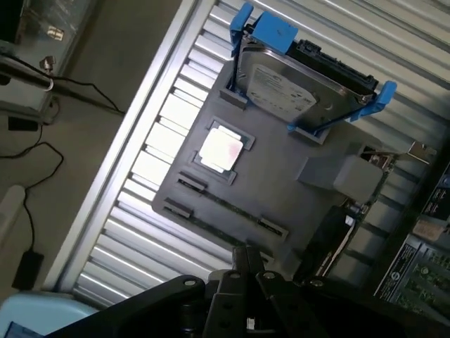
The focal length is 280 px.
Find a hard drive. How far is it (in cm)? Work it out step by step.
Location: (305, 87)
Edge pixels: (240, 50), (353, 111)
Span in the image = √((353 - 240)² + (111 - 50)²) = 128 px
Physical span ≈ 9.7 cm
Distance = focal length × physical span / span in the image = 280 × 9.7 / 128 = 21.2 cm
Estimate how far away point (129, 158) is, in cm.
34.5
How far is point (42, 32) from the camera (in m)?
1.01
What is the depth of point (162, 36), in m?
1.13
